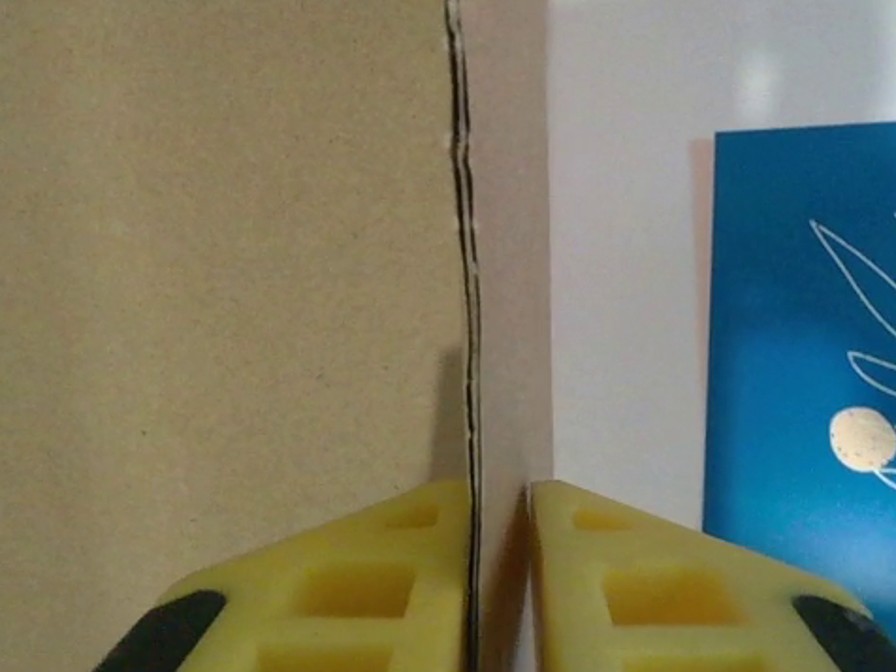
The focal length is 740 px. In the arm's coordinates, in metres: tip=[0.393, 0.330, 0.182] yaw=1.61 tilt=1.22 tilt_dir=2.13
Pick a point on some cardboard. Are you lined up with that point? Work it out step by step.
Cardboard: at (204, 347)
Going straight down, the gripper lands at: (248, 473)
Error right in the picture ≈ -0.001 m
Error up in the picture ≈ 0.018 m
Picture right, in the arm's axes = (cos(yaw), sin(yaw)) = (cos(1.61), sin(1.61)) = (-0.039, 0.999)
Picture up, in the arm's axes = (-sin(yaw), cos(yaw)) = (-0.999, -0.039)
Move = error right · picture right + error up · picture up = -0.001 · (-0.039, 0.999) + 0.018 · (-0.999, -0.039) = (-0.018, -0.002) m
Goal = tip + move = (0.393, 0.330) + (-0.018, -0.002) = (0.375, 0.328) m
Distance to move = √((-0.018)² + (-0.002)²) = 0.018 m
Lined up (within 0.02 m)? 0.018 < 0.02, so yes
